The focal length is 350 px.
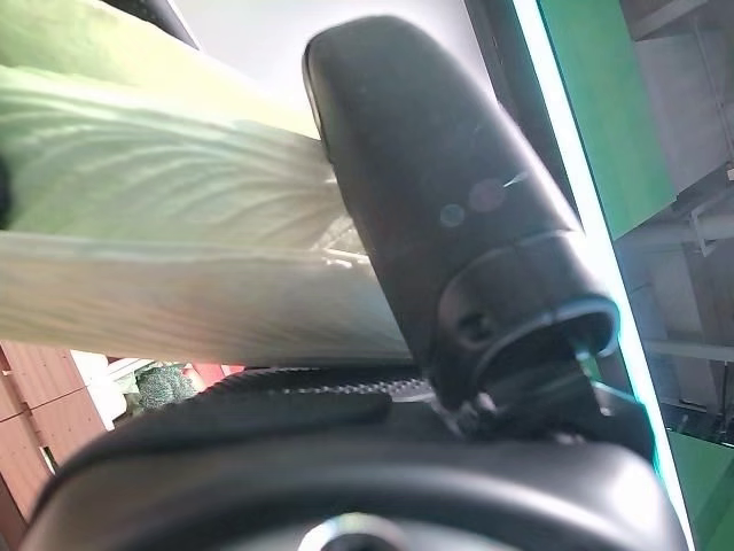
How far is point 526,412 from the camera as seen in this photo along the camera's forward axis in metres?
0.06

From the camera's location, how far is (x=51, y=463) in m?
0.30

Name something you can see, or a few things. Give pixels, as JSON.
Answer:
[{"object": "pale leaves", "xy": [172, 253]}]

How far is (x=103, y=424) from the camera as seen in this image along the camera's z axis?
0.30m

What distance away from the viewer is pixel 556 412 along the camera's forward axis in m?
0.06
